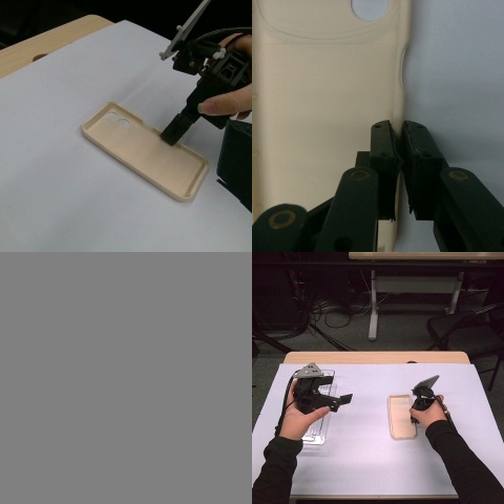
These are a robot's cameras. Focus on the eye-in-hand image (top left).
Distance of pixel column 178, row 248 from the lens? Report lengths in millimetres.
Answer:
Roughly 271 millimetres.
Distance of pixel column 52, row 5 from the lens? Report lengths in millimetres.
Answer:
Roughly 1050 millimetres.
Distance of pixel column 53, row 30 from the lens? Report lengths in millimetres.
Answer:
Roughly 559 millimetres.
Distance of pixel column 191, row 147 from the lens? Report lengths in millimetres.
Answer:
Roughly 376 millimetres.
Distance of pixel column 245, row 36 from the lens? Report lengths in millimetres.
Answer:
Roughly 292 millimetres.
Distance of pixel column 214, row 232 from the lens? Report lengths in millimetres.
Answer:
Roughly 293 millimetres.
